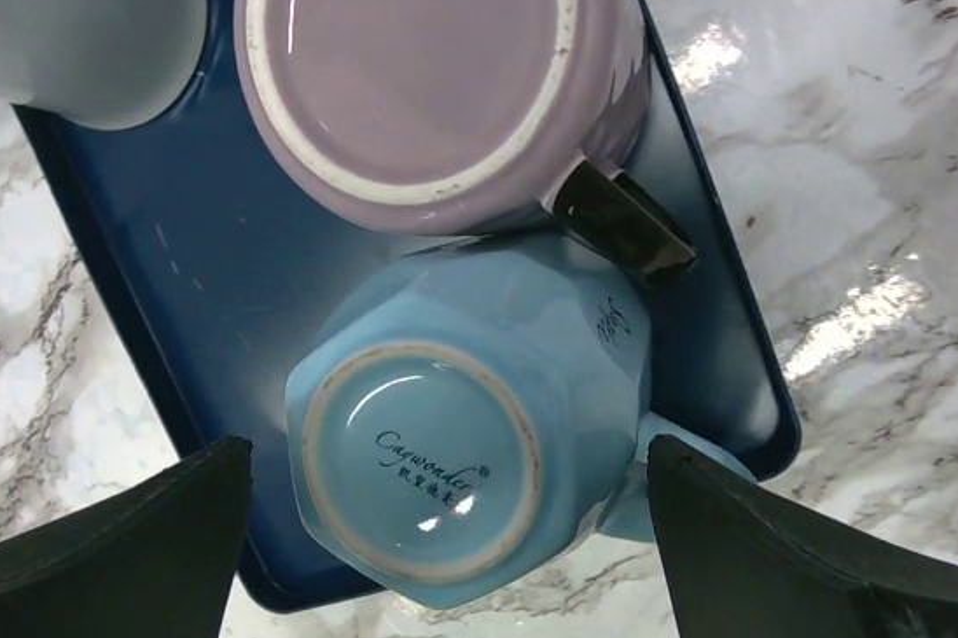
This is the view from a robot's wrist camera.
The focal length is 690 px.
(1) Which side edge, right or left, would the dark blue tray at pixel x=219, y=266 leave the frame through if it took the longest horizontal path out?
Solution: right
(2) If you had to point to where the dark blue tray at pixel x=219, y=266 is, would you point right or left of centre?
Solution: left
